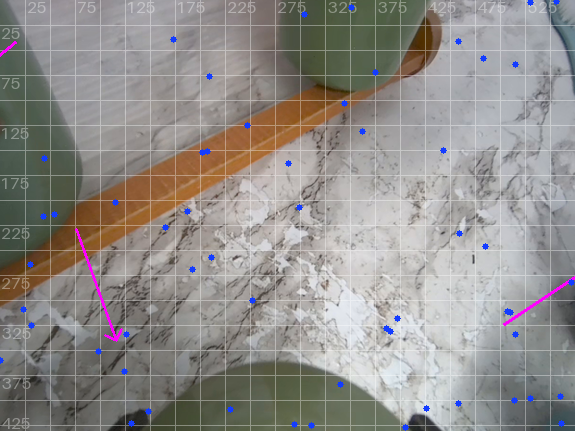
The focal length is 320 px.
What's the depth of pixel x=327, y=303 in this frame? I'd say 16.5 cm.
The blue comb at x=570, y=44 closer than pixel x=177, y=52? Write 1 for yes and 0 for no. 0
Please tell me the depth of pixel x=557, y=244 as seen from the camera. About 23.3 cm.
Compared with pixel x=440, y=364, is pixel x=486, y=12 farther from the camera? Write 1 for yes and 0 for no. 1
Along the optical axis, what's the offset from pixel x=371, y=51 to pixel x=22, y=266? Around -5.7 cm, I think.
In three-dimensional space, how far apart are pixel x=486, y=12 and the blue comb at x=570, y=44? Estimated: 9.5 cm.
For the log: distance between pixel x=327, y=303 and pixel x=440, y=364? That's roughly 6.7 cm.
